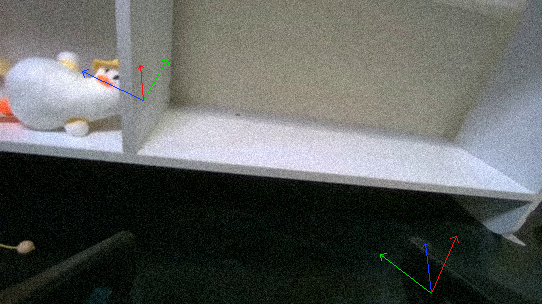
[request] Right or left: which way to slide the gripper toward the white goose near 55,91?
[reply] Left.
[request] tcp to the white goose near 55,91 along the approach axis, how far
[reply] Approx. 19.5 cm.
